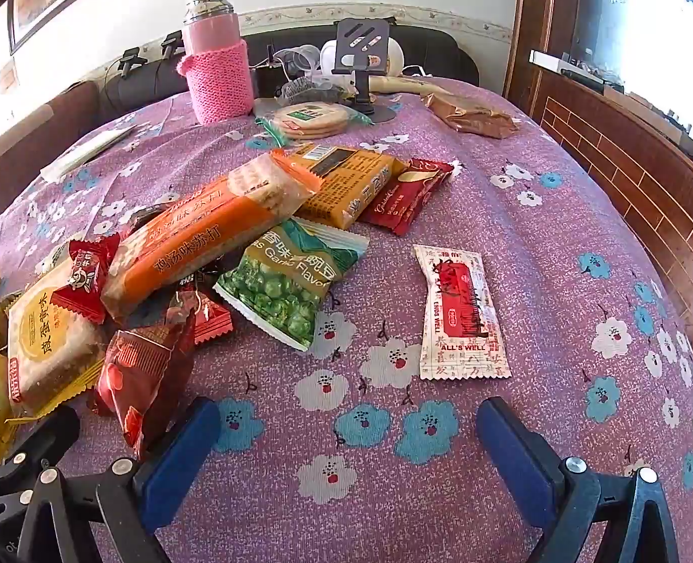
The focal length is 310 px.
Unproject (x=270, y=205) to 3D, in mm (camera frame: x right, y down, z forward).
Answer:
(-32, -33, 127)

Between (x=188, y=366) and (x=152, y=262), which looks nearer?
(x=188, y=366)

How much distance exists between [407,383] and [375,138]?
22.3 cm

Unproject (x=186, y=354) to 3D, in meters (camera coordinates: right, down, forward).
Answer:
(-0.051, 0.022, 0.087)

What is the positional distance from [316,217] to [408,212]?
0.05 meters

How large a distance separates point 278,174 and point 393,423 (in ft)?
0.38

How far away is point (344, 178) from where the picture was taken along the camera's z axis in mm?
178

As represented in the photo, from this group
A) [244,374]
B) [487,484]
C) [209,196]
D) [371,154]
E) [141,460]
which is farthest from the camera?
[371,154]

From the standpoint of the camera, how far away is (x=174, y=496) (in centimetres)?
5.9

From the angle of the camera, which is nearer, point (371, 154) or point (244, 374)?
point (244, 374)

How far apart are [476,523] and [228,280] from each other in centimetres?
13.3

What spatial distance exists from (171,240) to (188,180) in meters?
0.13

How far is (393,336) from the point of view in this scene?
0.419 feet

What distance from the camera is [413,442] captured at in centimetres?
9.7

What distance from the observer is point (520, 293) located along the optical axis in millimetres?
134

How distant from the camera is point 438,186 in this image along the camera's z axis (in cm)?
19.8

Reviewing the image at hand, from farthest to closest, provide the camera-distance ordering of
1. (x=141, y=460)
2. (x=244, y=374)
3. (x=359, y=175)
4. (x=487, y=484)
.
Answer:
1. (x=359, y=175)
2. (x=244, y=374)
3. (x=487, y=484)
4. (x=141, y=460)

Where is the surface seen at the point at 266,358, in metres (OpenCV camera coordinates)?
(-0.033, 0.031, 0.119)

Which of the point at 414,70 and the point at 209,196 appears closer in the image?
the point at 209,196

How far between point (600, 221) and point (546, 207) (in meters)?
0.05

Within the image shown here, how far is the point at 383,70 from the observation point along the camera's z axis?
0.27m

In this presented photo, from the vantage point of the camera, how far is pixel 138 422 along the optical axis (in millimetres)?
65

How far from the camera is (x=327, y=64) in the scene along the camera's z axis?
0.38 m
